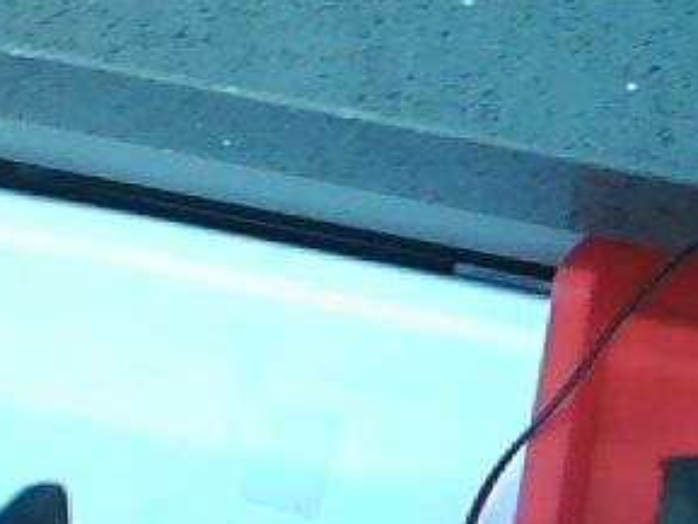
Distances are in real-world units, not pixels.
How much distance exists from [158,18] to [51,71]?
0.041m

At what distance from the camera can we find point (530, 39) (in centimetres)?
40.5

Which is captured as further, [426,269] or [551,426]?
[426,269]

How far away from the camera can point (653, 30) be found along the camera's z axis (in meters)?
0.407

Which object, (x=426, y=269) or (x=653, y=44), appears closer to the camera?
(x=653, y=44)

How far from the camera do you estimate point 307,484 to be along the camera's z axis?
41.5 cm

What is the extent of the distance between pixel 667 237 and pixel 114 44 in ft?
0.646

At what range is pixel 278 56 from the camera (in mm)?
400

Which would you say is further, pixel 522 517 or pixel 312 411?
pixel 312 411

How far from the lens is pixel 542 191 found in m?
0.393

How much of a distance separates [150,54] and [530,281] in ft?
0.553

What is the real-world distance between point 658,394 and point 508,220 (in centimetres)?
8.3

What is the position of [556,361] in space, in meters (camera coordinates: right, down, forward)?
(0.071, 0.034, 0.406)

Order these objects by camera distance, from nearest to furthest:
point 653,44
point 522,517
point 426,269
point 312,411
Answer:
point 522,517 < point 653,44 < point 312,411 < point 426,269

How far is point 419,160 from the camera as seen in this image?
1.296 ft

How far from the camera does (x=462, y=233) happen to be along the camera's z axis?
45.0 cm

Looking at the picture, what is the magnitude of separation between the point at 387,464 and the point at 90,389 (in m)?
0.112

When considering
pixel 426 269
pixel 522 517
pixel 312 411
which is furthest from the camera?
pixel 426 269

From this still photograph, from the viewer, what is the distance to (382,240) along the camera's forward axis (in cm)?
47.1

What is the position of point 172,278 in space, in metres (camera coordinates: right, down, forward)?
(-0.069, 0.007, 0.464)

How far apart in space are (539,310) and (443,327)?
0.124 ft

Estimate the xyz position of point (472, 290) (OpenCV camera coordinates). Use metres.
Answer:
(0.048, 0.011, 0.459)

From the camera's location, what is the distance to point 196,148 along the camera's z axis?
0.421 meters
